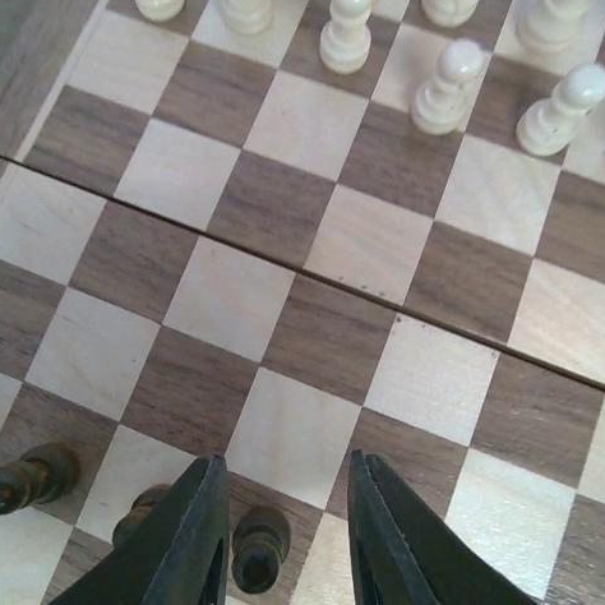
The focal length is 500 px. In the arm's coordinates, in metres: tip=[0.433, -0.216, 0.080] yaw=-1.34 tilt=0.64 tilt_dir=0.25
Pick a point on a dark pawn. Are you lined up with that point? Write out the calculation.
Dark pawn: pixel (45, 474)
Spot straight below the gripper: (293, 461)
Gap right in the image ≈ -0.063 m
Gap up in the image ≈ -0.002 m
Image right, in the arm's axes = (cos(yaw), sin(yaw)) = (cos(-1.34), sin(-1.34)) = (0.229, -0.973)
Image up, in the arm's axes = (-sin(yaw), cos(yaw)) = (0.973, 0.229)
Move = gap right * image right + gap up * image up = -0.063 * (0.229, -0.973) + (-0.002) * (0.973, 0.229) = (-0.016, 0.061) m
Target = tip + move = (0.433, -0.216) + (-0.016, 0.061) = (0.417, -0.155) m
Distance to move = sqrt((-0.016)^2 + 0.061^2) = 0.063 m
Lined up (within 0.02 m)? 0.063 >= 0.02, so no
